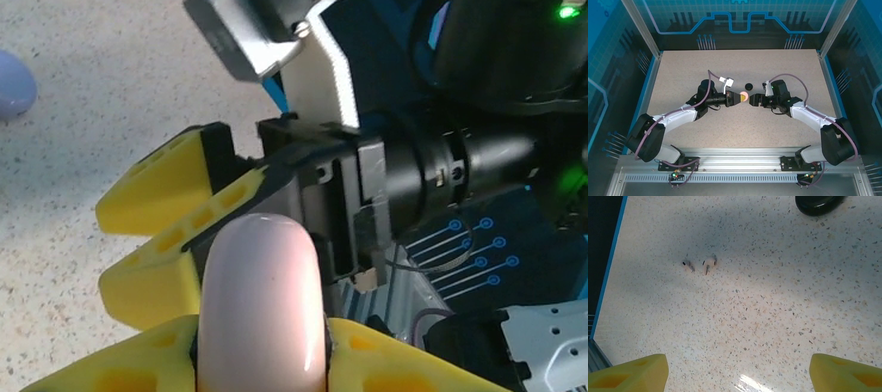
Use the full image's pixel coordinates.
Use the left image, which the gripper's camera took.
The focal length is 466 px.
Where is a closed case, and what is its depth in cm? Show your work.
Location: (264, 337)
Edge pixels: (198, 338), (326, 338)
Span in the image = 326 − 198 = 128 px
True span ≈ 1.9 cm
Distance from the camera = focal length × true span ÷ span in the image = 466 × 1.9 ÷ 128 = 6.9 cm
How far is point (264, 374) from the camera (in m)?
0.064
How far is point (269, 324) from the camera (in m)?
0.066
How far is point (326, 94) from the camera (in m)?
0.184
